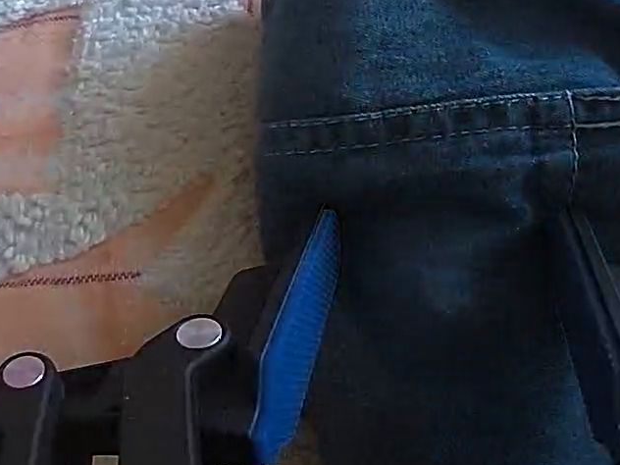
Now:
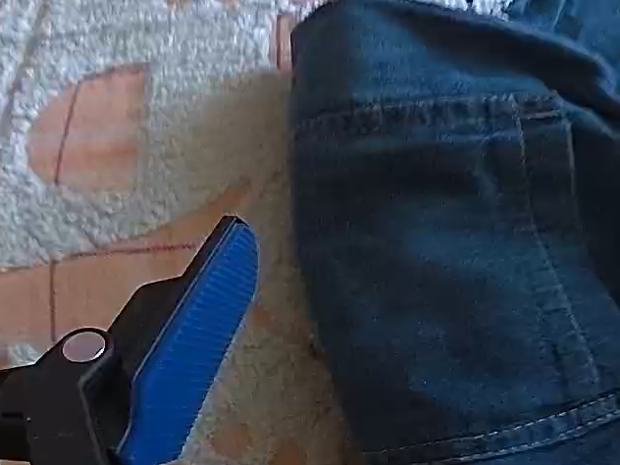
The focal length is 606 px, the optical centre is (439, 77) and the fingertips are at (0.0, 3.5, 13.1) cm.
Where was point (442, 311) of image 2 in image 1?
[473, 370]
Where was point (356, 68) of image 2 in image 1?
[356, 45]
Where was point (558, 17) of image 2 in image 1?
out of view
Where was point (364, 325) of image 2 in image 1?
[372, 384]
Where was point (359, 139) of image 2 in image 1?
[354, 158]
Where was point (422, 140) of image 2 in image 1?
[440, 165]
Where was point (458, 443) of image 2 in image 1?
out of view
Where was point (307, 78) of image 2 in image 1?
[289, 47]
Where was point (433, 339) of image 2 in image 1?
[460, 408]
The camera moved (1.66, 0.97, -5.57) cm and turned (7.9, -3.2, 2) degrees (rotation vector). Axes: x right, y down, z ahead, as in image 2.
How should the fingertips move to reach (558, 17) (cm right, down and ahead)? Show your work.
Match in image 1: out of view, so can't triangulate
Depth ≈ 23.4 cm
Right of the camera = (x − centre x) × depth / focal length = (558 − 439) × 23.4 / 606 = 4.6 cm
Down from the camera = (y − centre y) × depth / focal length = (17 − 77) × 23.4 / 606 = -2.3 cm
Offset = (right, down, depth) − fingertips = (4.6, -2.3, 23.4) − (0.0, 3.5, 13.1) = (4.6, -5.8, 10.3) cm
Would closing now pinch that exact spot? no
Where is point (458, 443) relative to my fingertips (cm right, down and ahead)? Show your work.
Match in image 1: out of view, so can't triangulate
Depth ≈ 12.2 cm
Right of the camera ≈ 0.5 cm
Down from the camera ≈ 8.5 cm
Offset = (right, down, depth) − fingertips = (0.5, 8.5, 12.2) − (0.0, 3.5, 13.1) = (0.5, 5.0, -0.9) cm
Would closing now pinch that exact spot? no
